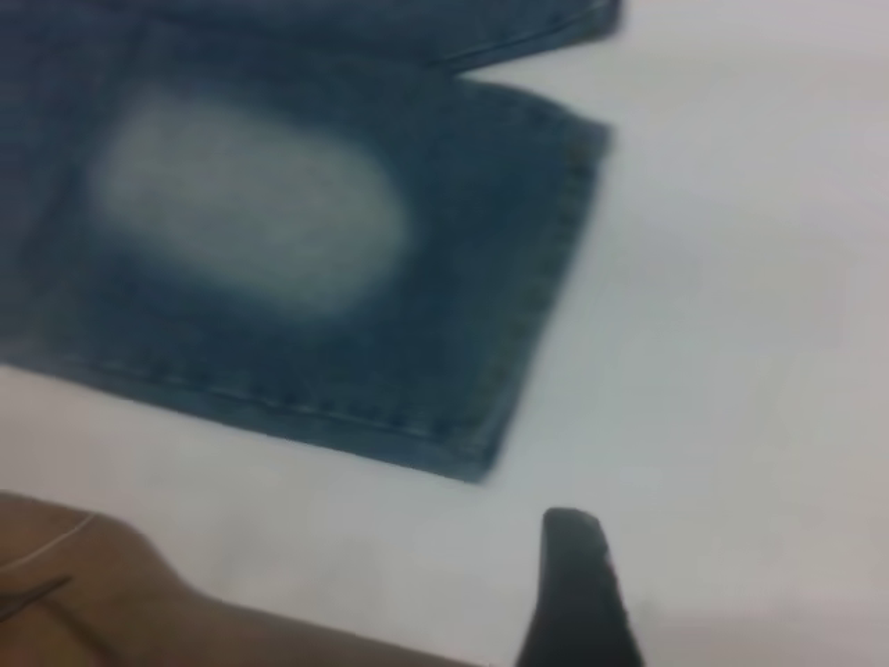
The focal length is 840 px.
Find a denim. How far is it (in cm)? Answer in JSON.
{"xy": [272, 236], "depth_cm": 44.0}
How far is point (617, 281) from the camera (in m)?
0.405
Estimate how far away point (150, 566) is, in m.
0.399
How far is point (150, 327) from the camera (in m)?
0.436
